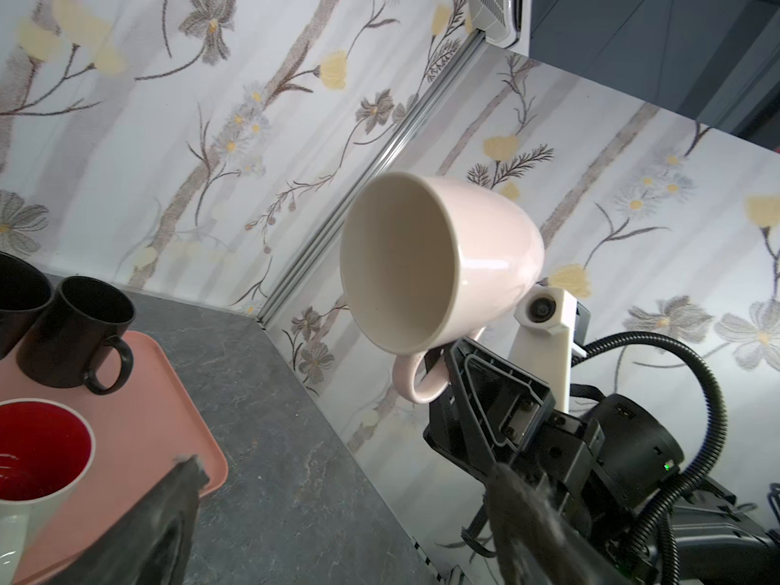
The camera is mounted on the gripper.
Query: Poking the all-black mug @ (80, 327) so it moves toward the image's vertical centre line: left or right side?
A. left
B. right
Result: A
Query: If this photo were rotated 180 degrees, would the all-black mug end up left of centre?
A. no
B. yes
Result: A
Query: Laying a cloth over one half of the frame, right or left, which half leaves the part of the pink tray @ (145, 421) uncovered?
A. right
B. left
Result: A
Query: Is the left half of the image free of the part of the pink tray @ (145, 421)?
A. no
B. yes
Result: A
